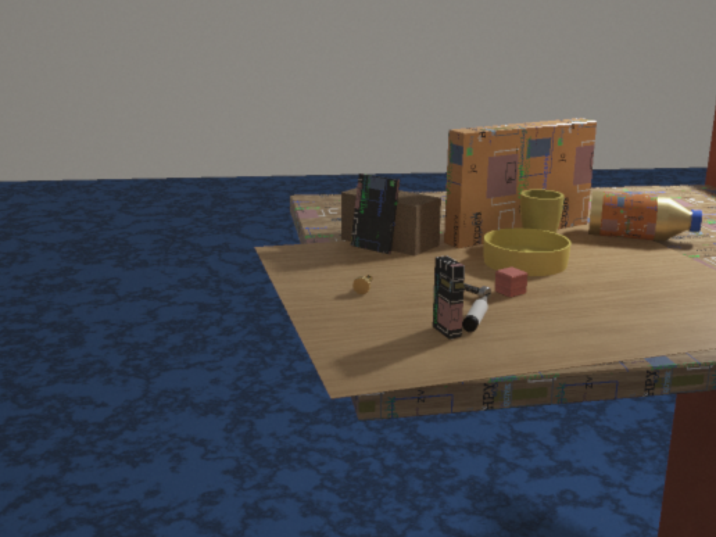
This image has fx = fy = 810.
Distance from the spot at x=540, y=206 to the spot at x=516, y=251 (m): 0.112 m
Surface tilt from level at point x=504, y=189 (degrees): 90 degrees
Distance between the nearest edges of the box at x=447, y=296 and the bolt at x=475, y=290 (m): 0.078 m
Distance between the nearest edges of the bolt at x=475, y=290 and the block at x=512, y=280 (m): 0.019 m
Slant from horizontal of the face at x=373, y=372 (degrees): 0 degrees
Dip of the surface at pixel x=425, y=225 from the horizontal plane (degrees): 90 degrees
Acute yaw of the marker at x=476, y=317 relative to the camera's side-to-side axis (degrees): 70 degrees
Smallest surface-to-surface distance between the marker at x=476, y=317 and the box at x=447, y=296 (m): 0.008 m
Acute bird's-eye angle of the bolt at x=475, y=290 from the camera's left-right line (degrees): 46 degrees
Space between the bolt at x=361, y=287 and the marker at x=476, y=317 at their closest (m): 0.116 m
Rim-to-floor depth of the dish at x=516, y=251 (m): 0.022 m
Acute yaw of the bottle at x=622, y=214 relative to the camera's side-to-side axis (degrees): 17 degrees
